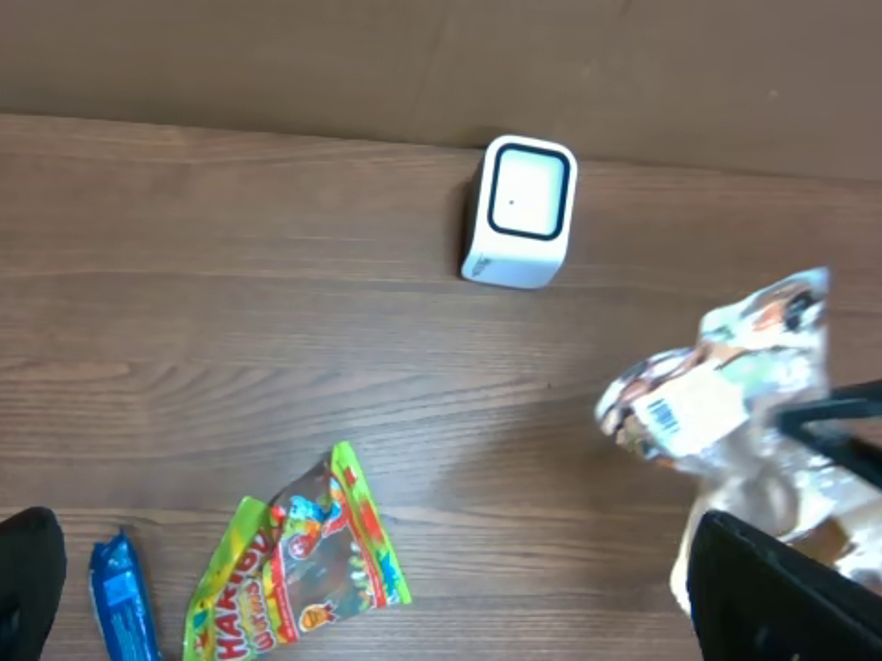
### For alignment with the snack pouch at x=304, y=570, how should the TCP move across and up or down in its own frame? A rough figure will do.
The in-plane displacement from the gripper axis to the snack pouch at x=304, y=570 amounts to 5 cm to the left and 28 cm down.

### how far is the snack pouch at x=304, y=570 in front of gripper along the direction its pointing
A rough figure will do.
The along-axis distance from the fingertips to the snack pouch at x=304, y=570 works out to 25 cm.

